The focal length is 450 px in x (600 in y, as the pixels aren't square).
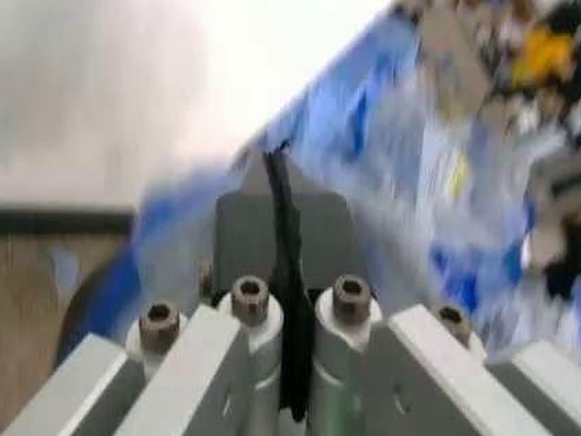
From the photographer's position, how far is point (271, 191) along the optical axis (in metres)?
0.124

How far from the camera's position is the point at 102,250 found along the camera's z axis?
2.007 feet

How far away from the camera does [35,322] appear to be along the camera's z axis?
20.10 inches

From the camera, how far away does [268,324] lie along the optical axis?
91mm

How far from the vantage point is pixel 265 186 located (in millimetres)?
126
